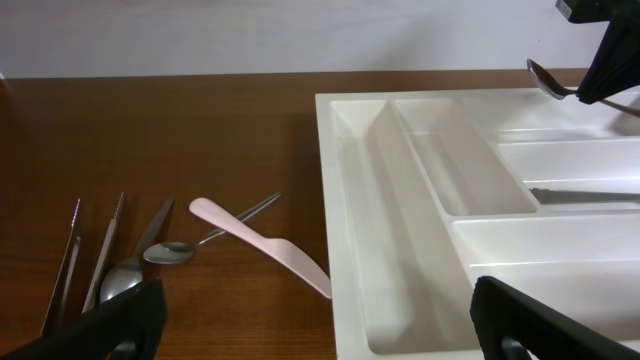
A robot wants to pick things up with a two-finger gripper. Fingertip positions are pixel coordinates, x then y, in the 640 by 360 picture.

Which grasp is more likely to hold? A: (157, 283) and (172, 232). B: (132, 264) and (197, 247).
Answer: A

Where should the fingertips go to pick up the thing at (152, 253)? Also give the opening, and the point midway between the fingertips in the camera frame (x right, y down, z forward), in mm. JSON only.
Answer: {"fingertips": [[159, 290], [180, 226]], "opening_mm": 69, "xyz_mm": [-134, 66, 288]}

